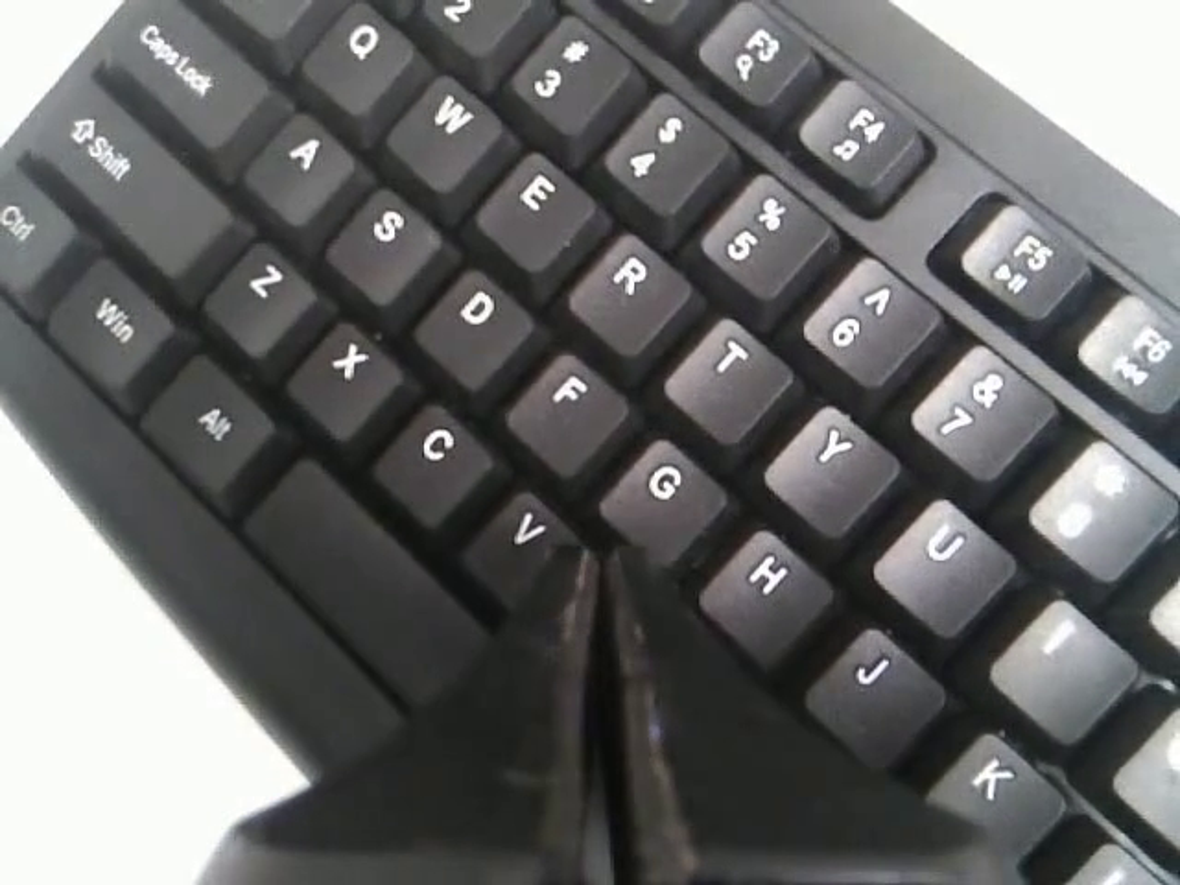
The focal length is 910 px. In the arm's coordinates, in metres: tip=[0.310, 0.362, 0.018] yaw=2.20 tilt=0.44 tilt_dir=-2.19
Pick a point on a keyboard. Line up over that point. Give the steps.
Keyboard: pixel (399, 299)
Where the gripper would land: (607, 647)
Error right in the image ≈ -0.034 m
Error up in the image ≈ 0.051 m
Image right, in the arm's axes = (cos(yaw), sin(yaw)) = (cos(2.20), sin(2.20)) = (-0.589, 0.808)
Image up, in the arm's axes = (-sin(yaw), cos(yaw)) = (-0.808, -0.589)
Move = error right × image right + error up × image up = -0.034 × (-0.589, 0.808) + 0.051 × (-0.808, -0.589) = (-0.021, -0.058) m
New position = tip + move = (0.310, 0.362) + (-0.021, -0.058) = (0.289, 0.304) m
Distance to move = √((-0.021)² + (-0.058)²) = 0.062 m
Lined up already (within 0.02 m)? 0.062 ≥ 0.02, so no
